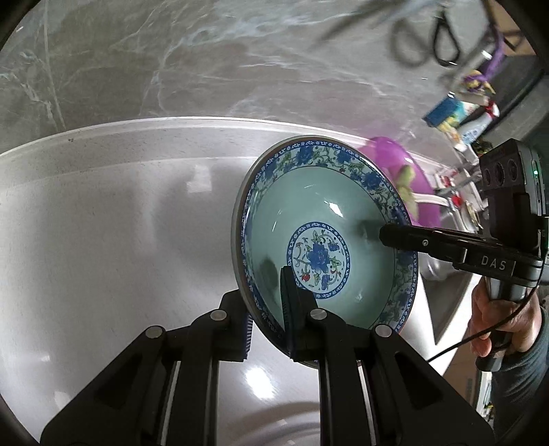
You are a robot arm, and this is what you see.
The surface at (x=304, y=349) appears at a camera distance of 6.4 centimeters.
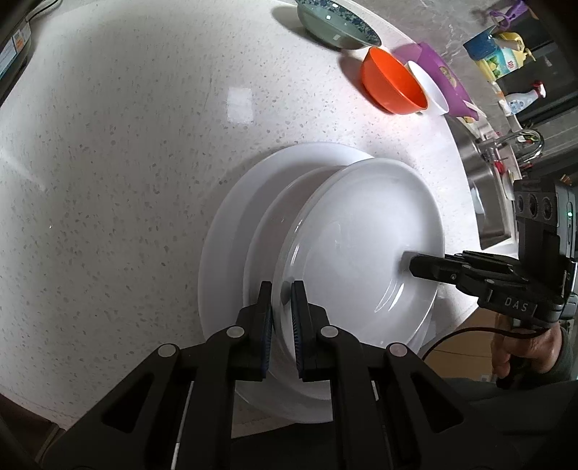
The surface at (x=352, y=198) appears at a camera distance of 13.0 centimeters.
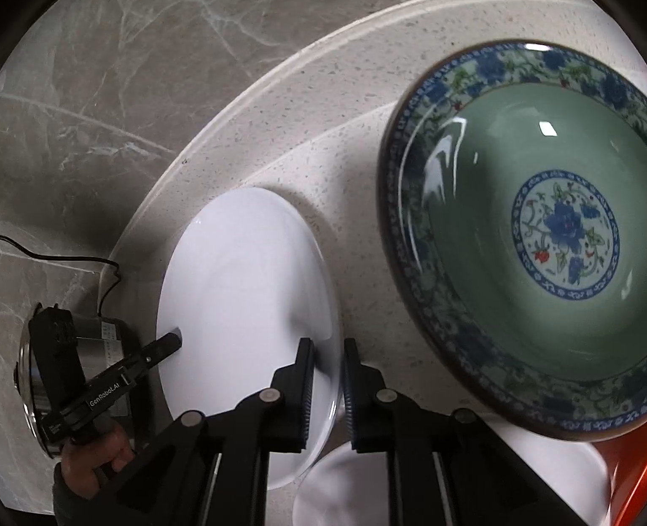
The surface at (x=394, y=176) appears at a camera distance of 8.3 centimeters.
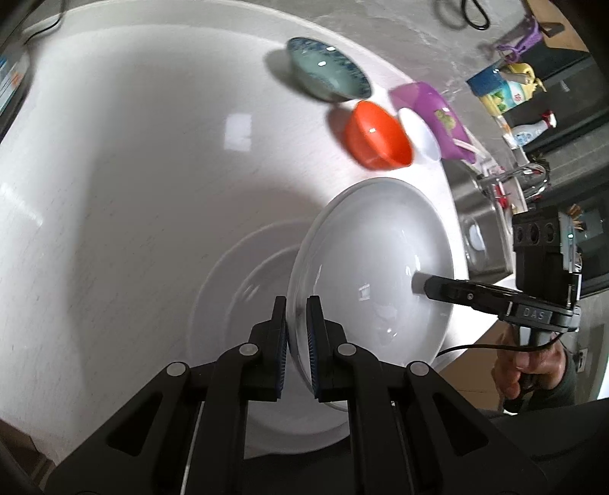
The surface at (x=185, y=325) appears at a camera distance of 16.2 centimeters.
